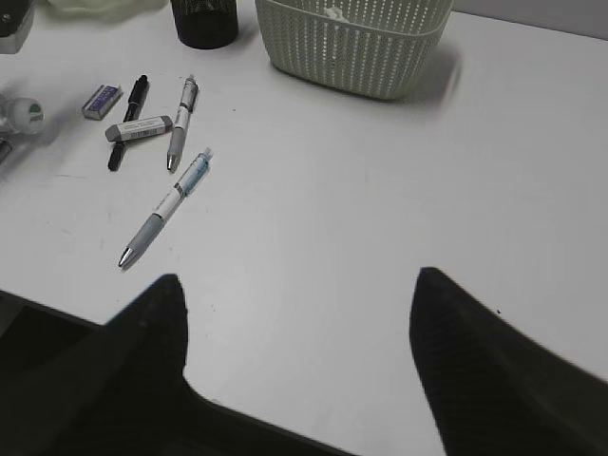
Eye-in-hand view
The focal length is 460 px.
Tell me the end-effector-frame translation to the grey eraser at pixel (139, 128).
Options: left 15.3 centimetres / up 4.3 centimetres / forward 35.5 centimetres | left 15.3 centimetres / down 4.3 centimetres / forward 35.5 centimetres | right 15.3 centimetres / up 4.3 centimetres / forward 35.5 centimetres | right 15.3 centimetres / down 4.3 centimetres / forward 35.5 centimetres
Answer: left 15.3 centimetres / down 4.3 centimetres / forward 35.5 centimetres
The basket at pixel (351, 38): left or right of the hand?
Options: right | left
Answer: right
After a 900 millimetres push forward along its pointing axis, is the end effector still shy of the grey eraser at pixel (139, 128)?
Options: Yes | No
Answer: No
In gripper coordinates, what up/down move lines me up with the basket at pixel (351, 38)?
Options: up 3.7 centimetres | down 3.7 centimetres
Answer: up 3.7 centimetres
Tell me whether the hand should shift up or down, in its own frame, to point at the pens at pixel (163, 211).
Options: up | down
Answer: down
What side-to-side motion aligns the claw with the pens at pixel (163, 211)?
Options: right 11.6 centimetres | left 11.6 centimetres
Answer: left 11.6 centimetres
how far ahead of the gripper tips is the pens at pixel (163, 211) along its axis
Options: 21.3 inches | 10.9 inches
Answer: 10.9 inches
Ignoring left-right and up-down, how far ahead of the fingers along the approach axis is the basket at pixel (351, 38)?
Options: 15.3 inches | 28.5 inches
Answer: 15.3 inches
